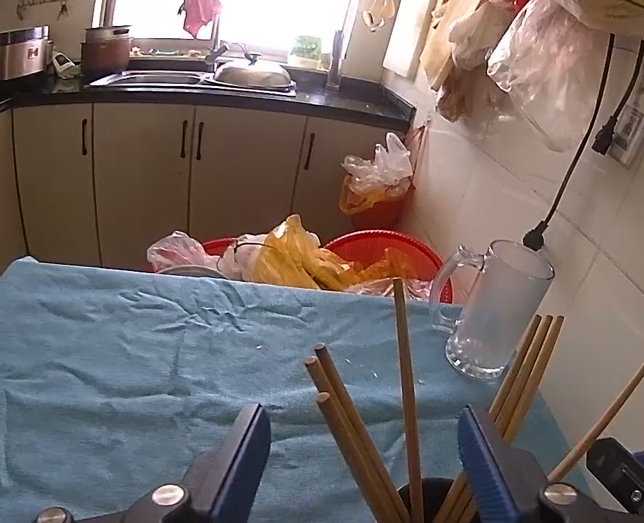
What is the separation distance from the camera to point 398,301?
0.694 feet

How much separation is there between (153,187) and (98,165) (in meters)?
0.23

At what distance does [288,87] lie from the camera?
1.41 meters

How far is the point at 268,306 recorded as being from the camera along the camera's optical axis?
501 mm

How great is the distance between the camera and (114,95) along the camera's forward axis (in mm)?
1195

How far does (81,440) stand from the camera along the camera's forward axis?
29.8 centimetres

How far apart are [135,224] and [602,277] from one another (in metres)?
1.44

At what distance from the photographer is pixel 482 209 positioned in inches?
33.60

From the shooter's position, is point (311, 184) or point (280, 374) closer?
point (280, 374)

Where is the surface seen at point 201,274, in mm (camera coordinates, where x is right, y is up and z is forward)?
(-245, -24, 828)

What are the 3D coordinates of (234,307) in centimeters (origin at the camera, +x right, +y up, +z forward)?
(-10.4, -5.3, 49.1)

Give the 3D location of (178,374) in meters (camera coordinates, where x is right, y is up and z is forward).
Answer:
(-0.143, -0.108, 0.387)

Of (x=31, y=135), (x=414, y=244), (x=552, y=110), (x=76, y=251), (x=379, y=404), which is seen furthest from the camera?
(x=76, y=251)

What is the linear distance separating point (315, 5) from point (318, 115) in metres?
0.73

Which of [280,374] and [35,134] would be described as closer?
[280,374]

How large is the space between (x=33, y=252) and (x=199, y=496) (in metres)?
1.80

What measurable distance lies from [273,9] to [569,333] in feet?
5.69

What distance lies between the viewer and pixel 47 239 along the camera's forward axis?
1.42m

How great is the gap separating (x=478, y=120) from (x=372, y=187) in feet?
1.29

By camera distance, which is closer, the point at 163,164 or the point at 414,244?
the point at 414,244

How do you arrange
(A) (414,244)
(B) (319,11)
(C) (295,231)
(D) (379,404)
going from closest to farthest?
(D) (379,404) < (C) (295,231) < (A) (414,244) < (B) (319,11)

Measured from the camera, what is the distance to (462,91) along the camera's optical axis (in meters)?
0.92

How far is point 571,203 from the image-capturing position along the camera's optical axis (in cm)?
57.7
